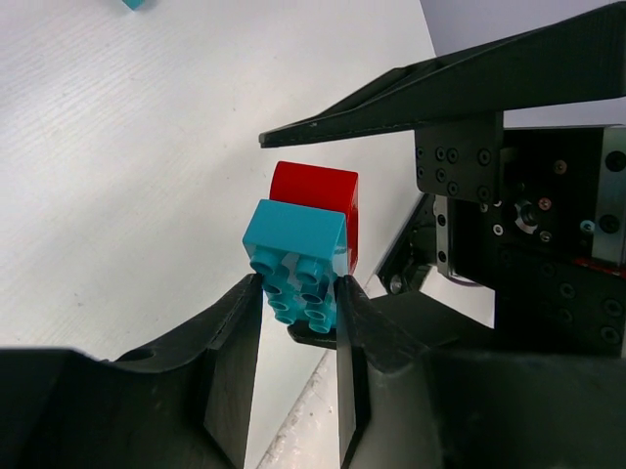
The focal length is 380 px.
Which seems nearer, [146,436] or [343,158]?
[146,436]

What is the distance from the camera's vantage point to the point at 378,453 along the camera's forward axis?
0.222 feet

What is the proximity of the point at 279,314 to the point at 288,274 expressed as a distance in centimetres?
3.4

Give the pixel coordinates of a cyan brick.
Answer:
(293, 256)

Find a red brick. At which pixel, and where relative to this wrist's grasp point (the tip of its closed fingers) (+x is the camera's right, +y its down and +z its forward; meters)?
[318, 200], offset (0.009, -0.031, -0.010)

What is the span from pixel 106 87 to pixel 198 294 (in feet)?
0.576

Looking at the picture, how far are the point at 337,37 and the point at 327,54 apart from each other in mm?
30

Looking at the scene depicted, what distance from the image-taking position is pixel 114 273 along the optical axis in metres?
0.282

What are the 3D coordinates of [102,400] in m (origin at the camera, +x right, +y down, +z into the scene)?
(-0.025, 0.019, 0.046)

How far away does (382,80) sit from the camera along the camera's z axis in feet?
0.525

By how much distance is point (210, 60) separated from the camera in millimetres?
322

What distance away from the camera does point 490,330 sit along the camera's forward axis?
0.543ft

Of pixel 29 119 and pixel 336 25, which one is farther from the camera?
pixel 336 25

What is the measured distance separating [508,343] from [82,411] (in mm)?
159

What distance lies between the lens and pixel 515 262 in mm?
153

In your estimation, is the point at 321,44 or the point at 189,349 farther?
the point at 321,44

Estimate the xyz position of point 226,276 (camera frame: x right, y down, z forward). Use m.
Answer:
(-0.076, 0.033, 0.354)

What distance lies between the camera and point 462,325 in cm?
16.9

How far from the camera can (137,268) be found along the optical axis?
11.56 inches
